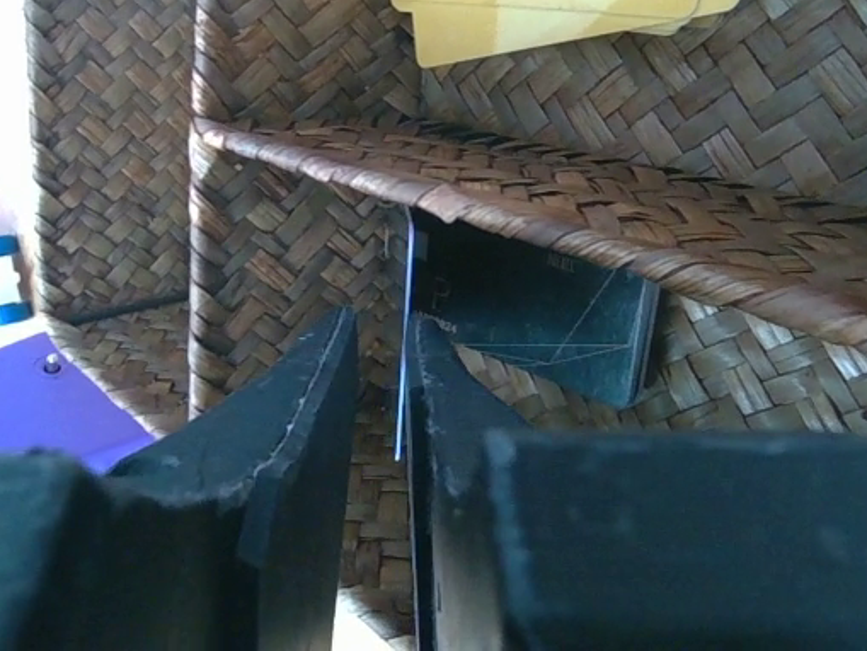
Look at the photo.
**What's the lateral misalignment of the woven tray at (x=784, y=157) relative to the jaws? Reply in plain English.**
It comes to 3.4 inches right.

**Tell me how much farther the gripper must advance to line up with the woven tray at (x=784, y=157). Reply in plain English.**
1.2 inches or so.

